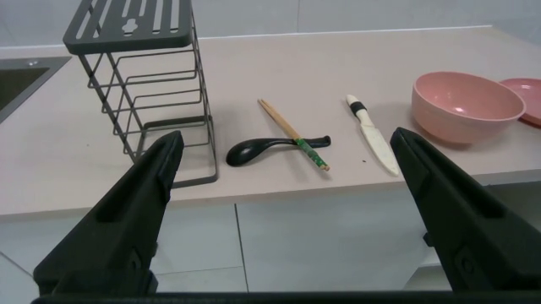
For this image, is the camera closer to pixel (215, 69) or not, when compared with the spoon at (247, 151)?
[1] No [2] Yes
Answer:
1
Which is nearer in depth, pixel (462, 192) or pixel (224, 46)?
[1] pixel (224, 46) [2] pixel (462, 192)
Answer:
2
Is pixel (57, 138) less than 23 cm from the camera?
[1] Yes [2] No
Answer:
2
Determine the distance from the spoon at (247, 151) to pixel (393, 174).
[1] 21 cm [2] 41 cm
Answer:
1
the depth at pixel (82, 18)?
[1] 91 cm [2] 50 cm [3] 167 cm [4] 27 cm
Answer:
4
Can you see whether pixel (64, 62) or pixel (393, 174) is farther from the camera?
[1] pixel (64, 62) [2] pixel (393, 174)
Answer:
1
